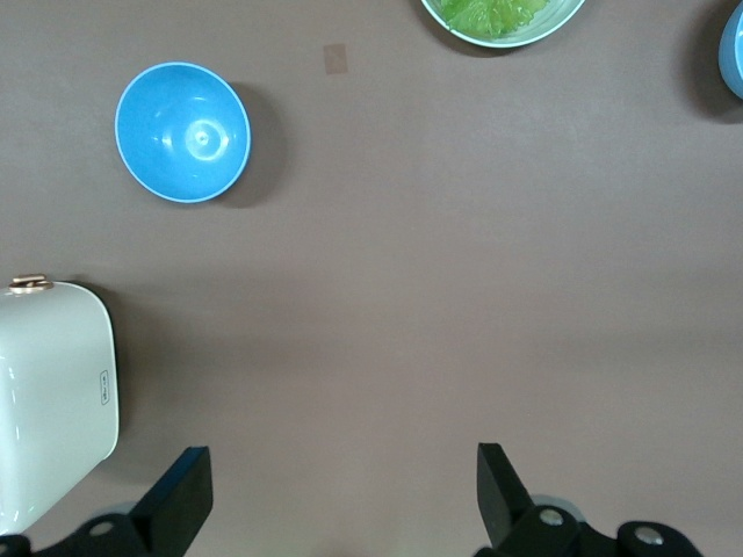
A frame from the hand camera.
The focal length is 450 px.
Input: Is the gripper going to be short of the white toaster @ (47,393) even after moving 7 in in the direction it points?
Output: Yes.
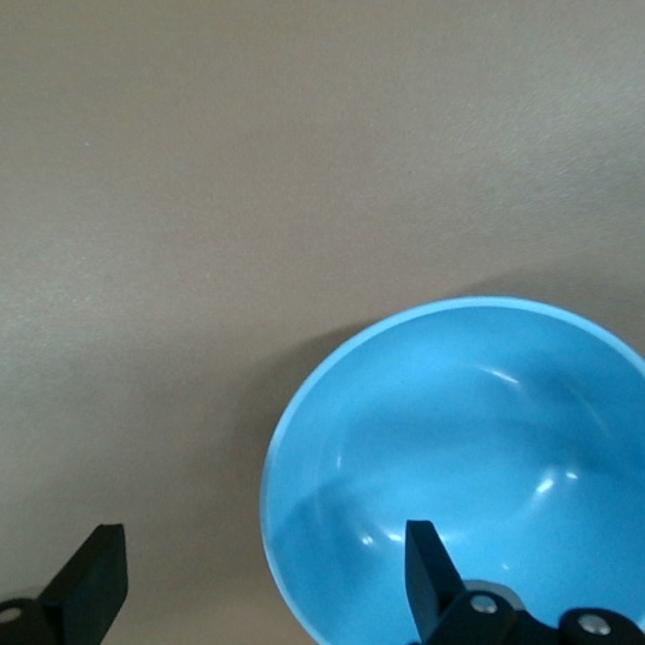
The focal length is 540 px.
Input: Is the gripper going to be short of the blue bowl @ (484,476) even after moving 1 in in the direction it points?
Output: Yes.
